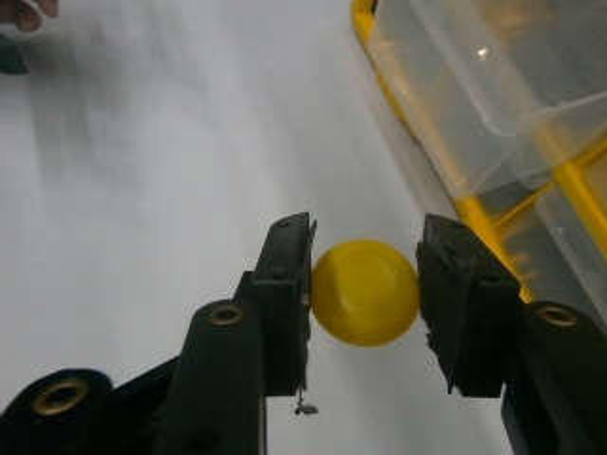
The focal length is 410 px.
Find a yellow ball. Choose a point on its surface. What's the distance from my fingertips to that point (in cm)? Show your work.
Where the fingertips would meet: pixel (357, 258), depth ≈ 11.2 cm
Yellow ball: pixel (365, 291), depth ≈ 8.6 cm
Ahead = object depth − fingertip depth = 8.6 − 11.2 = -2.6 cm
Right of the fingertips ≈ -0.1 cm
Down from the fingertips ≈ 0.5 cm
Straight-line distance = √(ahead² + right² + down²) = √((-2.6)² + (-0.1)² + 0.5²) = 2.6 cm
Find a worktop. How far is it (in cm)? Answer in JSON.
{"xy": [162, 171], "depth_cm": 32.6}
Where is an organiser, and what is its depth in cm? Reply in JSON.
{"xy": [588, 190], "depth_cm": 23.0}
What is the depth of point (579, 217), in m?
0.24
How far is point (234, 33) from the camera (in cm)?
39.2
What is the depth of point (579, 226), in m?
0.24
